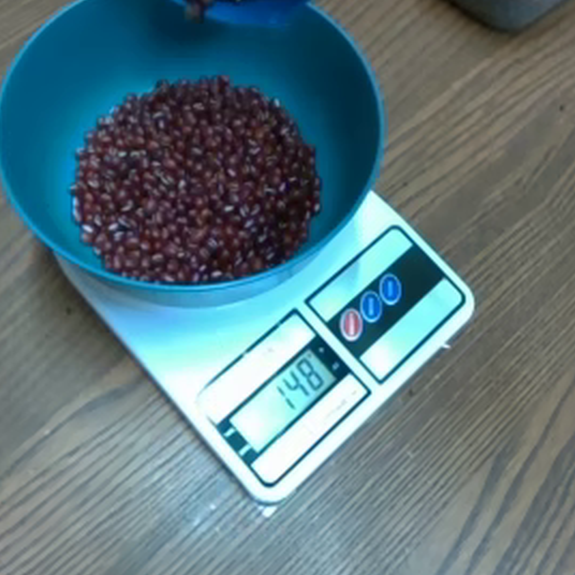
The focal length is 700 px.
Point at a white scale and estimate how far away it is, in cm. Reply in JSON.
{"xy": [277, 365], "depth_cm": 33.8}
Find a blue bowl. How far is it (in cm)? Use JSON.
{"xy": [121, 43], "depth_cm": 35.0}
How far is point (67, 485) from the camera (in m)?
0.325
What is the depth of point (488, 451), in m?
0.344
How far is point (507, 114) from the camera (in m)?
0.438
